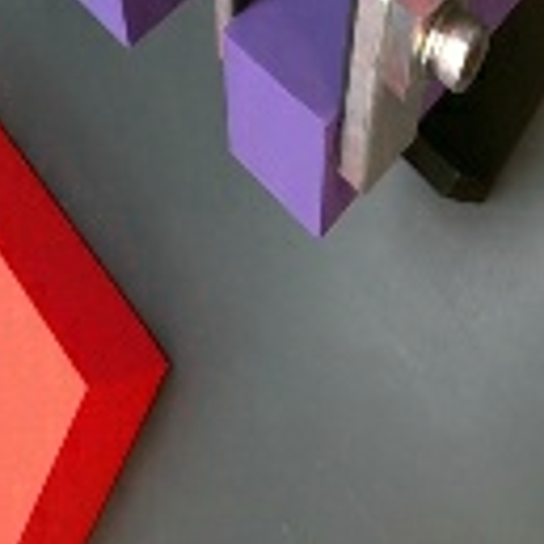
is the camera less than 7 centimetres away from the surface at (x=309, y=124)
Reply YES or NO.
NO
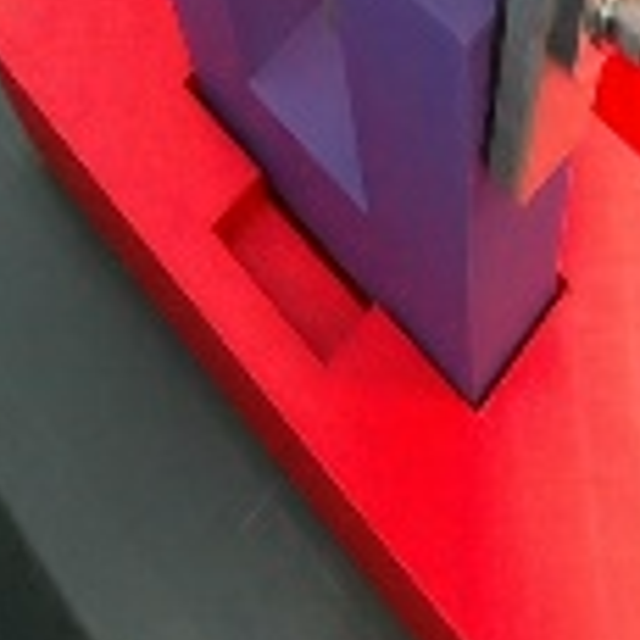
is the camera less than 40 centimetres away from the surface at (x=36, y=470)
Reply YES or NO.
YES
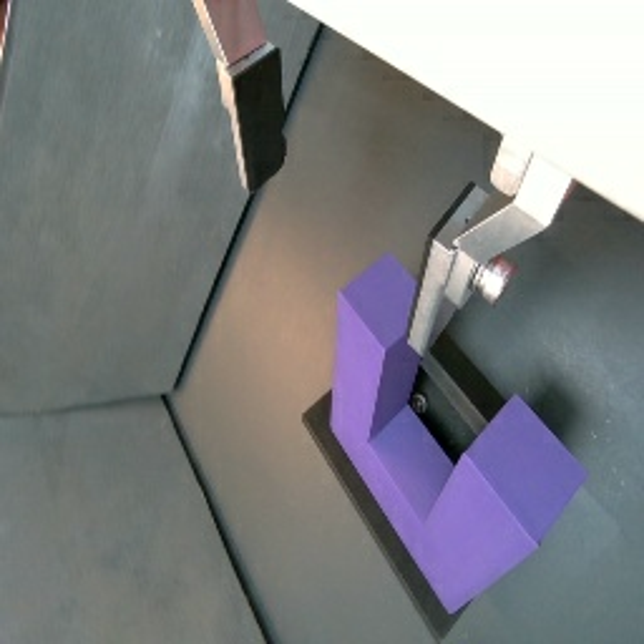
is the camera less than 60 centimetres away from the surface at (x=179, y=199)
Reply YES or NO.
YES
